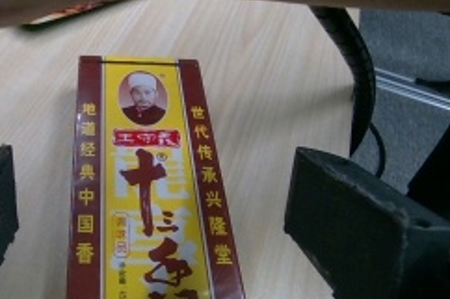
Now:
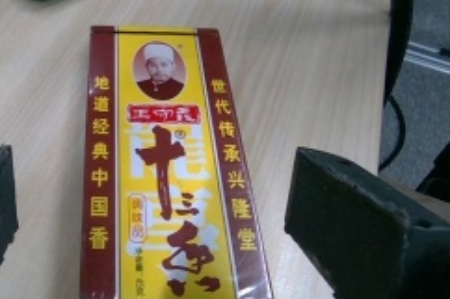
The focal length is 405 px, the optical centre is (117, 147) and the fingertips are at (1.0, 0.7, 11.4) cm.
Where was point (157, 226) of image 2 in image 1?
[140, 242]
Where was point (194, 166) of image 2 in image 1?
[174, 186]
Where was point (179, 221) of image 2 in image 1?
[160, 238]
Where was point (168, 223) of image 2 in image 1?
[150, 239]
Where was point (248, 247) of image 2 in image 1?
[224, 262]
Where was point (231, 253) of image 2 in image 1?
[208, 267]
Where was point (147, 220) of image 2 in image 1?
[130, 236]
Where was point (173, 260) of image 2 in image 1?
[154, 274]
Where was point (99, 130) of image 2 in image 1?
[86, 153]
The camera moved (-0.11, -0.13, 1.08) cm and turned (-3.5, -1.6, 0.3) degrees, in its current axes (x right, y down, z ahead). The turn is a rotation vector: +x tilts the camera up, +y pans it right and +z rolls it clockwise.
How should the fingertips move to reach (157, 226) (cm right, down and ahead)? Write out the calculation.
In image 1: (140, 242)
Lens distortion: small
Corrected for the turn = (140, 242) rotated by (3.5, 1.6, -0.3) degrees = (151, 216)
Shift in y = 216 - 226 = -10 px
Pixels from centre = 216 - 147 = 69 px
Depth = (focal length × move down - pixels from centre × move ahead) / shift = (405 × (-0.13) - 69 × 1.08) / (-10) = (-52.65 - 74.52) / (-10) = -127.17 / (-10) = 12.7 cm
Right of the camera = (x - centre x) × depth / focal length = (157 - 117) × 12.7 / 405 = 1.3 cm
Down from the camera = (y - centre y) × depth / focal length = (226 - 147) × 12.7 / 405 = 2.5 cm
From the fingertips = (right, down, depth) - fingertips = (1.3, 2.5, 12.7) - (1.0, 0.7, 11.4) = (0.3, 1.8, 1.3) cm
Between the fingers? no
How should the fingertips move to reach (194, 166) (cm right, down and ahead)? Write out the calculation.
In image 1: (174, 186)
Lens distortion: small
Corrected for the turn = (174, 186) rotated by (3.5, 1.6, -0.3) degrees = (185, 161)
Shift in x = 185 - 194 = -9 px, too small to triangulate
Depth ≈ 14.2 cm
Right of the camera = (x - centre x) × depth / focal length = (194 - 117) × 14.2 / 405 = 2.7 cm
Down from the camera = (y - centre y) × depth / focal length = (166 - 147) × 14.2 / 405 = 0.7 cm
From the fingertips = (right, down, depth) - fingertips = (2.7, 0.7, 14.2) - (1.0, 0.7, 11.4) = (1.7, 0.0, 2.8) cm
Between the fingers? no
